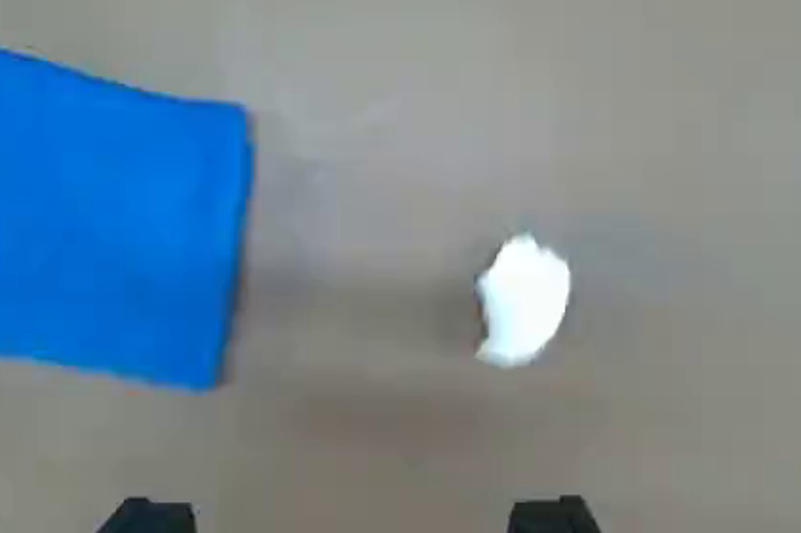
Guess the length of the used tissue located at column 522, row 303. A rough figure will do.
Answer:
About 3 inches.
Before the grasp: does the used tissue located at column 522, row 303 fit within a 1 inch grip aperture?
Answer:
No.
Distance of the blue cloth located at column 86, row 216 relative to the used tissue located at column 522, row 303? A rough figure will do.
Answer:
About 11 inches.
